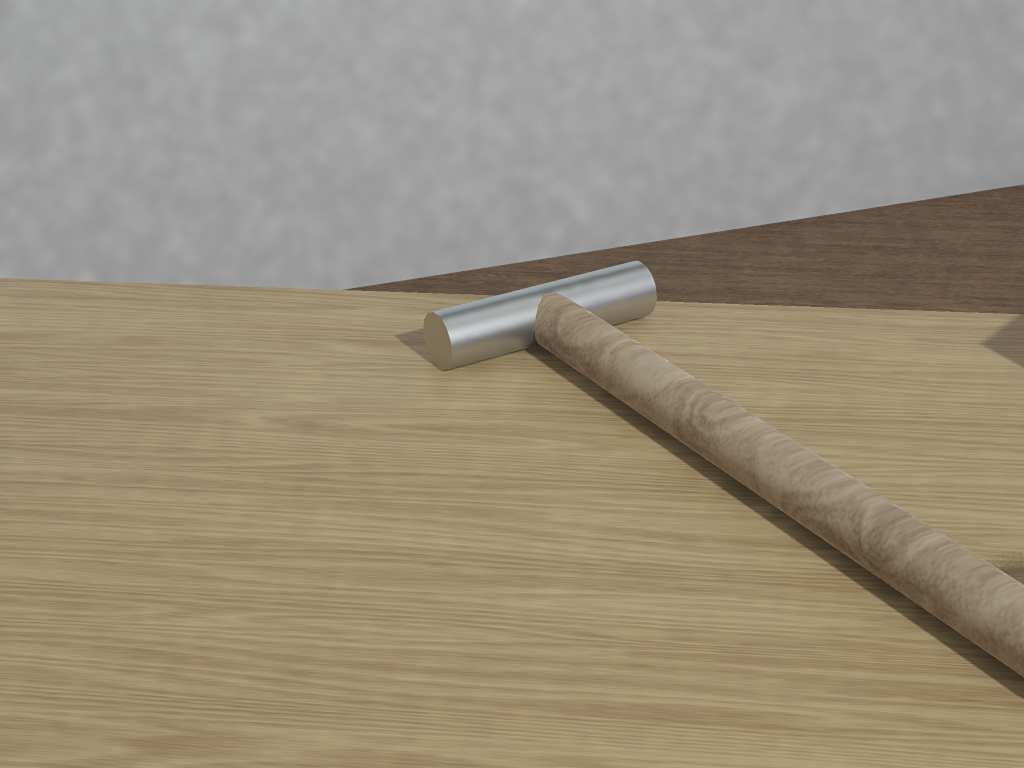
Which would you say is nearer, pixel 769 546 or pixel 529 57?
pixel 769 546

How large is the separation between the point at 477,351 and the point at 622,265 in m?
0.090

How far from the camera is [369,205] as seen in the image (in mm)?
3021

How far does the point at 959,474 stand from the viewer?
65.2 centimetres

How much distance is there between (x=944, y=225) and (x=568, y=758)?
9.789 feet

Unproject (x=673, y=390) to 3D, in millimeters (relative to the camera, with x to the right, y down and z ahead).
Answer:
(65, 3, 668)

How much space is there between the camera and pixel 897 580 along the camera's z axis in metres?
0.566

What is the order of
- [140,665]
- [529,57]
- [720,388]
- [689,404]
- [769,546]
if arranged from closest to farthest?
[140,665] → [769,546] → [689,404] → [720,388] → [529,57]

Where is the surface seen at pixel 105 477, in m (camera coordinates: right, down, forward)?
(-0.162, 0.037, 0.658)

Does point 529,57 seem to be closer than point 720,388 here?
No

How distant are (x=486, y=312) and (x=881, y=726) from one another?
291mm

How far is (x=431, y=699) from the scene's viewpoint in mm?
528

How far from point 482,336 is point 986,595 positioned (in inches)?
10.75

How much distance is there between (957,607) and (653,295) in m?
0.271

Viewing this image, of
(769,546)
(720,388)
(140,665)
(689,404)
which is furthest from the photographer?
(720,388)

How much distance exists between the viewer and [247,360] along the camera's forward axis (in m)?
0.752

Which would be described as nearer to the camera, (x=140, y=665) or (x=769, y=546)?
(x=140, y=665)

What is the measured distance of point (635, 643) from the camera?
1.817 feet

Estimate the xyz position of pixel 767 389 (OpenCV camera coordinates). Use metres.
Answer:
(0.111, 0.002, 0.720)

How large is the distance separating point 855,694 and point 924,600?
4.8cm

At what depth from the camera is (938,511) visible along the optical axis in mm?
627

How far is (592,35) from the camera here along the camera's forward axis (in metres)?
3.035

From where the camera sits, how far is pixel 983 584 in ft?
1.769
